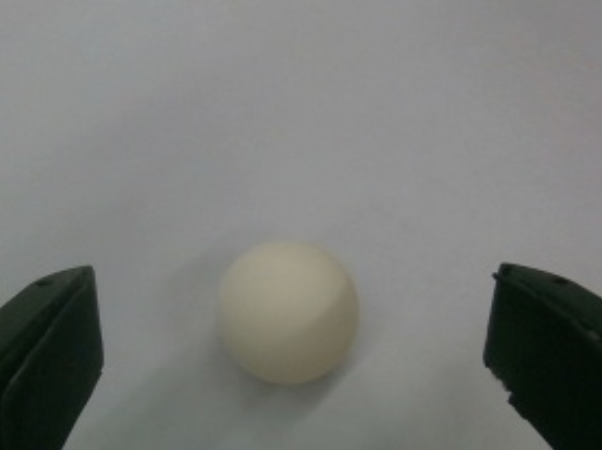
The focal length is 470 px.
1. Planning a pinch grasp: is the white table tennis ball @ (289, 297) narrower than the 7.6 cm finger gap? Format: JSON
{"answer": true}
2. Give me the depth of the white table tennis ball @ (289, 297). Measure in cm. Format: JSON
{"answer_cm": 11.6}
